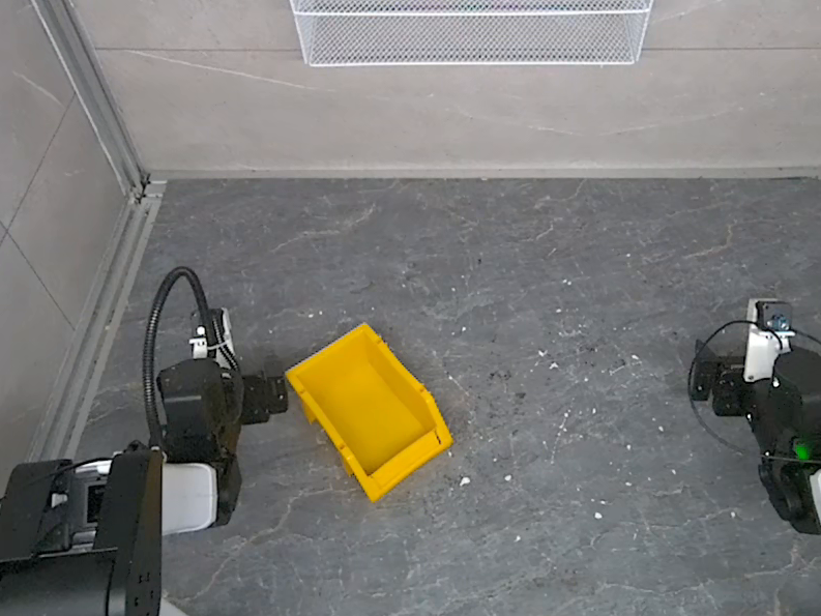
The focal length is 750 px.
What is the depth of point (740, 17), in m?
1.058
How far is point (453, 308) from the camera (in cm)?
107.5
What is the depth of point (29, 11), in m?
0.993
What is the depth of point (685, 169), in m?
1.279
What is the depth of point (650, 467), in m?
0.919
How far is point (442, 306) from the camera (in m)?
1.075
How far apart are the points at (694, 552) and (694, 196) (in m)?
0.568
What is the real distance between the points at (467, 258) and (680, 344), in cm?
32.7
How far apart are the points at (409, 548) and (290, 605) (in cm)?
14.0
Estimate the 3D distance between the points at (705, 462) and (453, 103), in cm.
62.6
